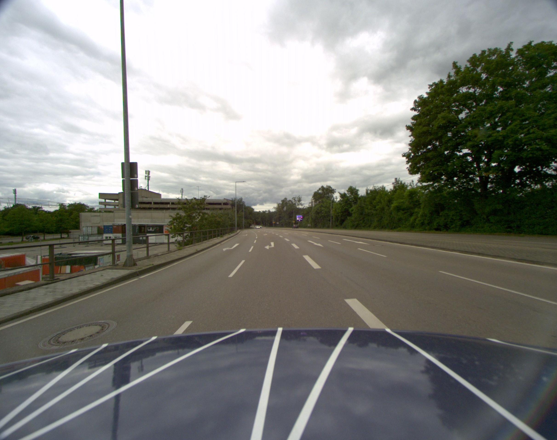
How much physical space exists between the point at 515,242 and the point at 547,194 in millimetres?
4613

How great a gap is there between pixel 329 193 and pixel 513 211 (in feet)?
157

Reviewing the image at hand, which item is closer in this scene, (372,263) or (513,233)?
(372,263)

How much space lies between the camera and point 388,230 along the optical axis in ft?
104

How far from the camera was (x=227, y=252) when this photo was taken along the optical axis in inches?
532

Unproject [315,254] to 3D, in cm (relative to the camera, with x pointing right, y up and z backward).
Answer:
(210, -196, -1178)

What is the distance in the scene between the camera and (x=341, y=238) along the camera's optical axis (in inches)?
867

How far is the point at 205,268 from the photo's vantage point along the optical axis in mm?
8827

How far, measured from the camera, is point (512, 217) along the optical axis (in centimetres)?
1737

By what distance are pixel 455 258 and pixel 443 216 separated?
17.1m

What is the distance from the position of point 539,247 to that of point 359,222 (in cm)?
2901

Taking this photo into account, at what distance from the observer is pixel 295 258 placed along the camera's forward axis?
10.7 meters

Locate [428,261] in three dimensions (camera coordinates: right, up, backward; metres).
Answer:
(6.46, -1.79, -8.93)

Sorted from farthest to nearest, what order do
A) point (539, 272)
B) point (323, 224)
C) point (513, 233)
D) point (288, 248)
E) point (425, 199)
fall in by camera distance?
point (323, 224) → point (425, 199) → point (513, 233) → point (288, 248) → point (539, 272)

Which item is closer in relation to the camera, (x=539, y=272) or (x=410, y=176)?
(x=539, y=272)

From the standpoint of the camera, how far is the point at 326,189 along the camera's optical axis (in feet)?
216

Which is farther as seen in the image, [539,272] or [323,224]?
[323,224]

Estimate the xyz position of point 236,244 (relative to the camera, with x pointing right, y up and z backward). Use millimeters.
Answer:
(-3703, -2183, -18402)

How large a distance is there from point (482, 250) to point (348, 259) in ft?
23.6

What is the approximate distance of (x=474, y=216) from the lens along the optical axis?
20567mm

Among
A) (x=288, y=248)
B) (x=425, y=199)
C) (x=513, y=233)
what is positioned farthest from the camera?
(x=425, y=199)

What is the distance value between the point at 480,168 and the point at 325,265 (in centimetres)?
2158

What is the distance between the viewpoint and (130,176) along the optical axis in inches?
303
